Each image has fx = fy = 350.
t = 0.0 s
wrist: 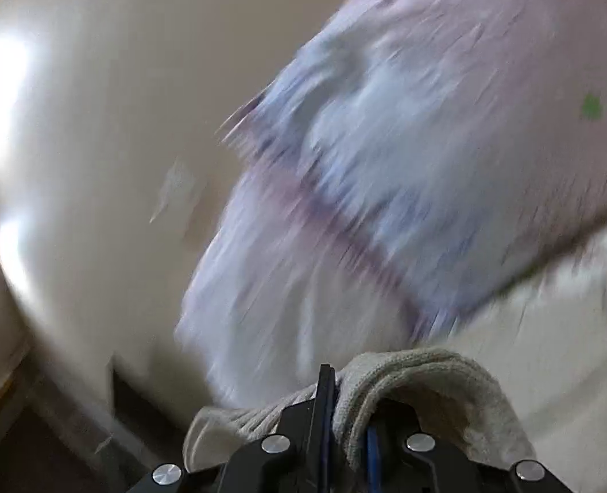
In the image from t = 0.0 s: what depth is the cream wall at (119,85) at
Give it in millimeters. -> 642 mm.
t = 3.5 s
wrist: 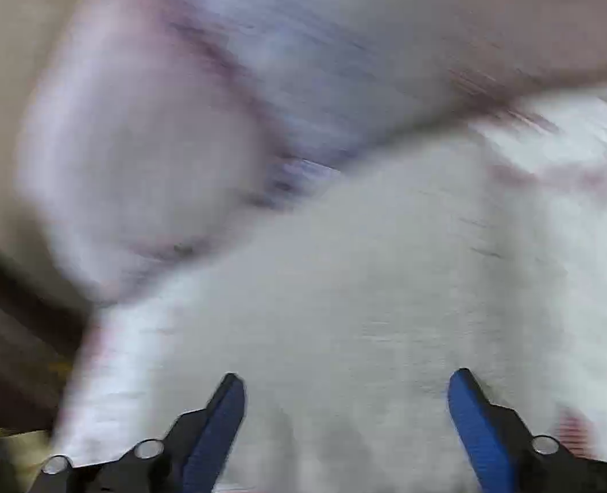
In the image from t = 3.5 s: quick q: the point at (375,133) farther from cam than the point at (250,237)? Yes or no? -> No.
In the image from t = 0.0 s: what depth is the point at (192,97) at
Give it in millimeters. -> 581 mm.
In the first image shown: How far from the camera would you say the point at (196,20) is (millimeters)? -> 505 mm.
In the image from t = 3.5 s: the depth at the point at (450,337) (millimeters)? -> 151 mm.
